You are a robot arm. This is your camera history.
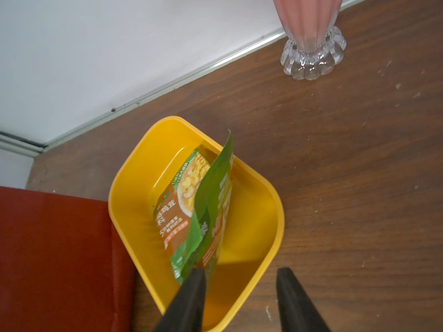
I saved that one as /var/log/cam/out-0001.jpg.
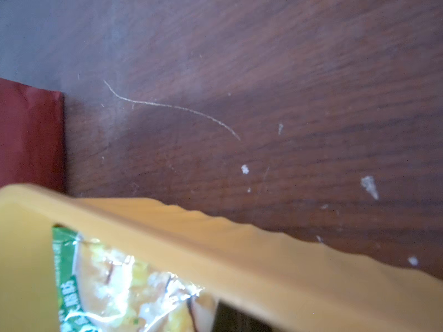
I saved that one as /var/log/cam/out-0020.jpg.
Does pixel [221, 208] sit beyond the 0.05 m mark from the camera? yes
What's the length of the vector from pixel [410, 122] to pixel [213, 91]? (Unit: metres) ~0.092 m
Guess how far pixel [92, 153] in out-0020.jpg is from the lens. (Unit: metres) ~0.162 m
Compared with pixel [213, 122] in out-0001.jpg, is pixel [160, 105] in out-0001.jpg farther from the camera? yes
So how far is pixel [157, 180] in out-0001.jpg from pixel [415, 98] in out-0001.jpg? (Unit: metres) ~0.379 m
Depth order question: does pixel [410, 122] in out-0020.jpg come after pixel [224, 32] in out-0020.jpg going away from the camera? no
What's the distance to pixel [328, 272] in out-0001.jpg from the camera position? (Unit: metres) ~0.195 m
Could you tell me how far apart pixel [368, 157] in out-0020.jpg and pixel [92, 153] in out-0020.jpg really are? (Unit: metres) ~0.190 m
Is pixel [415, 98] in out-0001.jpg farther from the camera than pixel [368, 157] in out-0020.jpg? yes
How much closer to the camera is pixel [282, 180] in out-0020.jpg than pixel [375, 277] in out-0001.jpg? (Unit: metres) 0.087 m
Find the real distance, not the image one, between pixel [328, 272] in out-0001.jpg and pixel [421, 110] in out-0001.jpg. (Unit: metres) ~0.206 m
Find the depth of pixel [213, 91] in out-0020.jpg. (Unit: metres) ~0.110 m
